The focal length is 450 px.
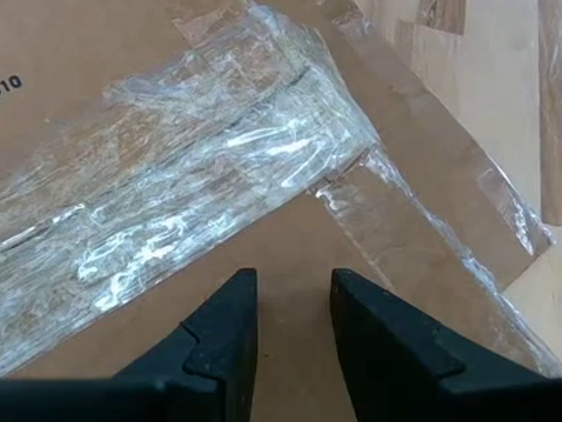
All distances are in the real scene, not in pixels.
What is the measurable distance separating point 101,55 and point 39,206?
0.045 metres

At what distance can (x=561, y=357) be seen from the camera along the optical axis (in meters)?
0.211

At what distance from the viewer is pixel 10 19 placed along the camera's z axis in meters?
0.121

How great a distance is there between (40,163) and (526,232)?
22.2cm

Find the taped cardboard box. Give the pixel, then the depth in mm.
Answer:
[21,142], 111 mm

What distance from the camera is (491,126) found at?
0.817ft

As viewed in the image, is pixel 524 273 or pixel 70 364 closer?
pixel 70 364

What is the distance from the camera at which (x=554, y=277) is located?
224 mm

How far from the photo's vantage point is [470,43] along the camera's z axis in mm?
267

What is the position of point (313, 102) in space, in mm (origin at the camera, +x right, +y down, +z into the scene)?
(8, -29, 120)

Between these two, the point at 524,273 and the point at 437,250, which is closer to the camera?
the point at 437,250

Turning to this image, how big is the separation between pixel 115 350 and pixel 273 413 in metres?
0.038

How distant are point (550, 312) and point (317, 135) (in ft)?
0.559

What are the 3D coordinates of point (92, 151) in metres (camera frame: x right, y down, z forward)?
(-0.048, -0.015, 0.111)

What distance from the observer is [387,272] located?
11.1 centimetres

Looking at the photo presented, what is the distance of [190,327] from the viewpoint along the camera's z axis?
0.072 metres

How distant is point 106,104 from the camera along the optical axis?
0.116m

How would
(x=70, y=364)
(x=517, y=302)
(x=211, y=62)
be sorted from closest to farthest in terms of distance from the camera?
(x=70, y=364) → (x=211, y=62) → (x=517, y=302)
